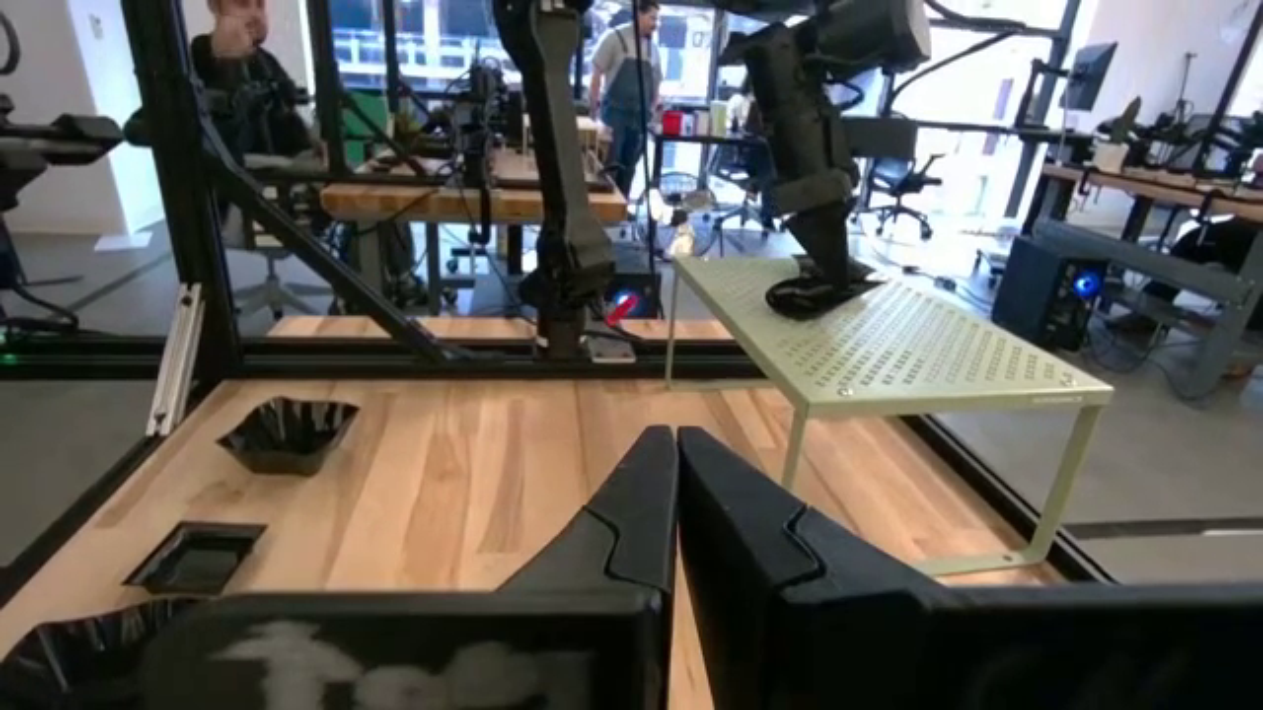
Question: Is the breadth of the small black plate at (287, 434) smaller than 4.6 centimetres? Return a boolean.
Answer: False

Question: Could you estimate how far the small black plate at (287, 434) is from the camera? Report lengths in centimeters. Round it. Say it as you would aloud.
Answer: Fifty-six centimetres

